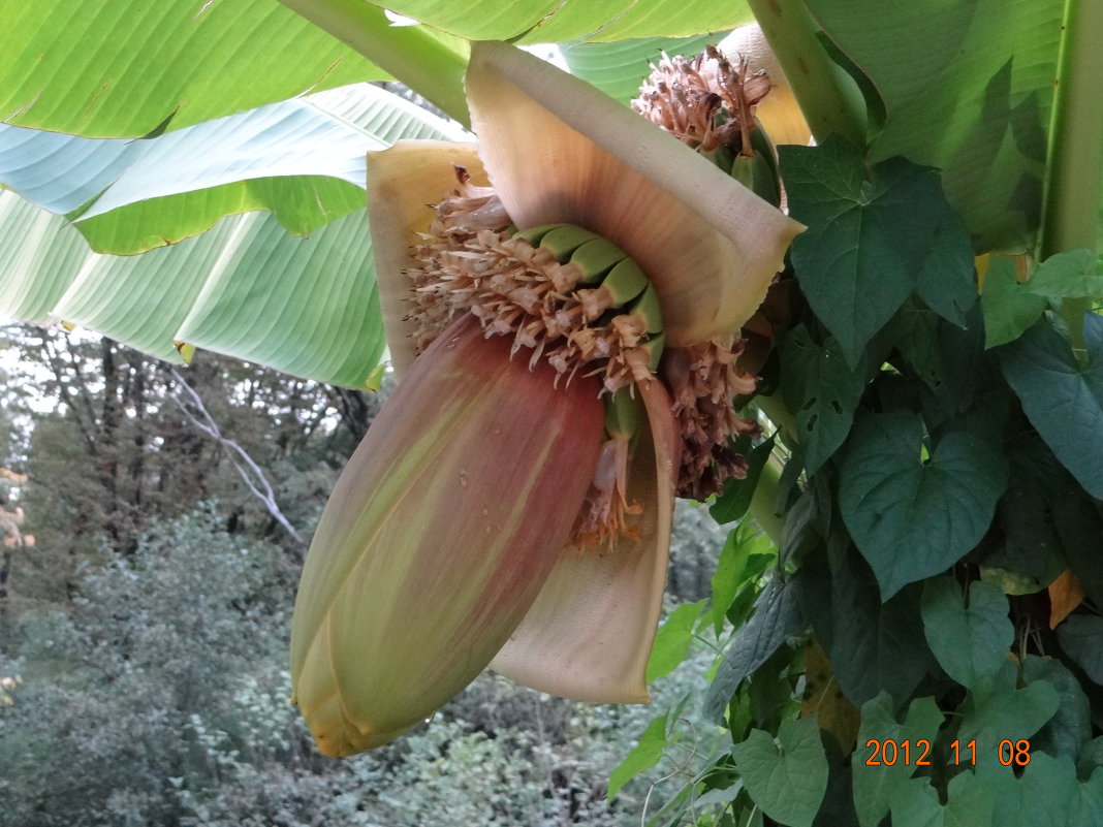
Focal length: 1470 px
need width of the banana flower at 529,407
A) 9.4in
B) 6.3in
B
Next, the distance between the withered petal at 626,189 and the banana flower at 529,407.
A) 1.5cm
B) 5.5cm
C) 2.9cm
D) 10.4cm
D
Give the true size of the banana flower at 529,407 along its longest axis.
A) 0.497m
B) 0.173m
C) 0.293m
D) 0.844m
C
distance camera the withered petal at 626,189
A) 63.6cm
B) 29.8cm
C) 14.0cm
A
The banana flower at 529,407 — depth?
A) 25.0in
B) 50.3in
A
